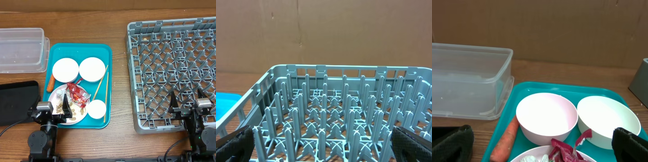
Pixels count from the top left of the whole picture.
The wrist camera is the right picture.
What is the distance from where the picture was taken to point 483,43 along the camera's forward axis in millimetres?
591

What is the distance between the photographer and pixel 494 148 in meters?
0.233

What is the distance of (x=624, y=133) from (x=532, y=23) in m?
0.529

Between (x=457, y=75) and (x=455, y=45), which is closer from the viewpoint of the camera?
(x=455, y=45)

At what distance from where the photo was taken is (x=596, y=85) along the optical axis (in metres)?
0.477

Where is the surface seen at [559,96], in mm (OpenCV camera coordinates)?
(43, 33, 319)

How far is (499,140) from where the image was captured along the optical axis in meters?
0.248

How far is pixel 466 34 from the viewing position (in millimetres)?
575

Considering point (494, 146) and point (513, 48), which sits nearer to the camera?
point (494, 146)

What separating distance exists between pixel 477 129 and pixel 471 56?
21.7 centimetres

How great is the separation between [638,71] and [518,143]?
1.336ft

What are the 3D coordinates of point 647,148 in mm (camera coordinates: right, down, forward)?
(49, 31, 65)

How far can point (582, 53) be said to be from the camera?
23.36 inches

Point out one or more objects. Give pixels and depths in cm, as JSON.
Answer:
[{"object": "wrapper", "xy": [566, 151], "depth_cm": 22.3}]

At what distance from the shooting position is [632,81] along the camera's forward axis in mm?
458

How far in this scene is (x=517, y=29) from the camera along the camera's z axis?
21.94 inches

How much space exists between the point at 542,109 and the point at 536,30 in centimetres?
33.9

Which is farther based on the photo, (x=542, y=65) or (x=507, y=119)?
(x=542, y=65)
